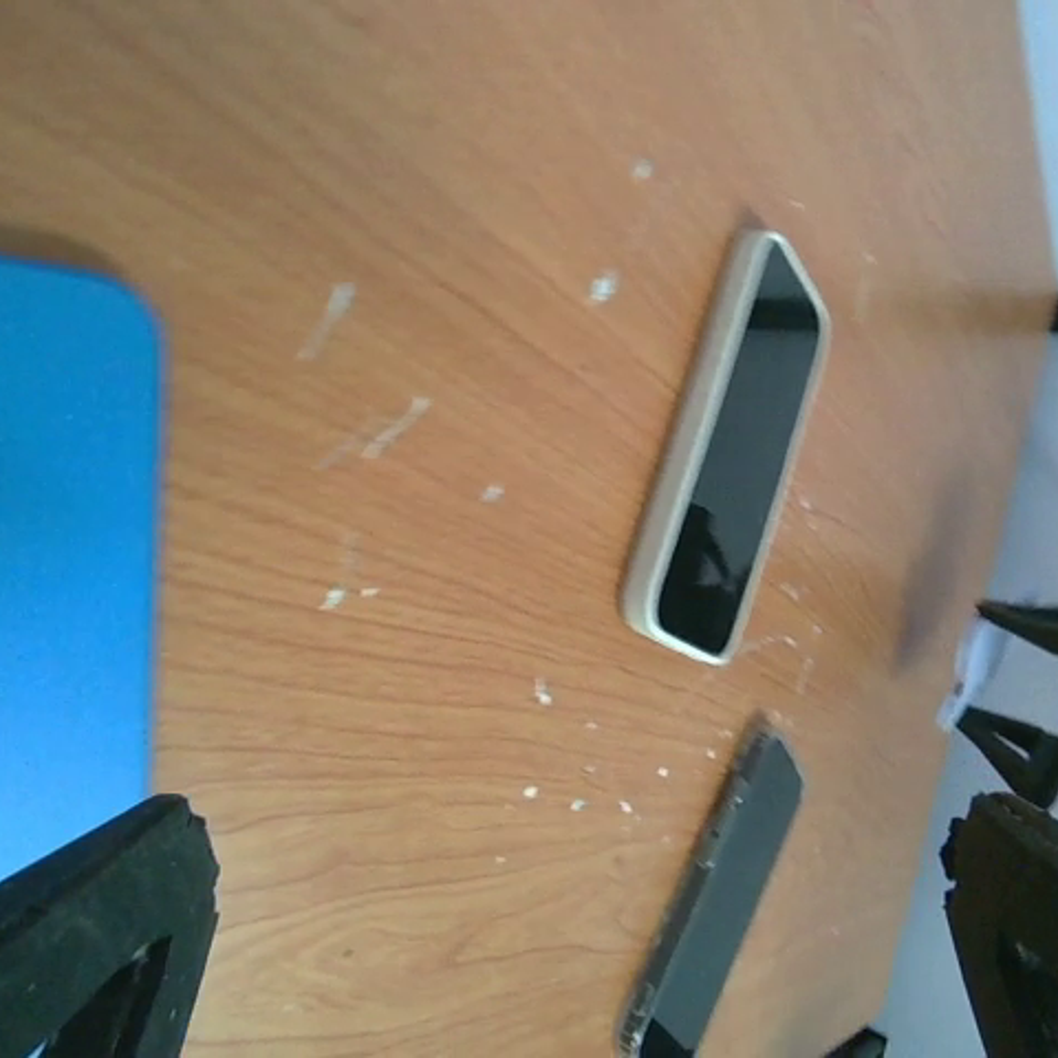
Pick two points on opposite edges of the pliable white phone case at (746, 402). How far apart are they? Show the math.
Real span ≈ 15.2 cm
Edges: (670, 647), (793, 251)
Span in pixels = sqrt((793 - 670)^2 + (647 - 251)^2) = 415 px
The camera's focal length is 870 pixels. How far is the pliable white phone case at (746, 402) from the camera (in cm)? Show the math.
Depth = focal length * real span / span in pixels = 870 * 15.2 / 415 = 31.9 cm
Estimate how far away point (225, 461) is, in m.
0.164
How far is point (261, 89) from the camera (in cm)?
15.6
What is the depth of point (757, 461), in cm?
32.3
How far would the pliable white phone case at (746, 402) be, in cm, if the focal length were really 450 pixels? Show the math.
Depth = focal length * real span / span in pixels = 450 * 15.2 / 415 = 16.5 cm
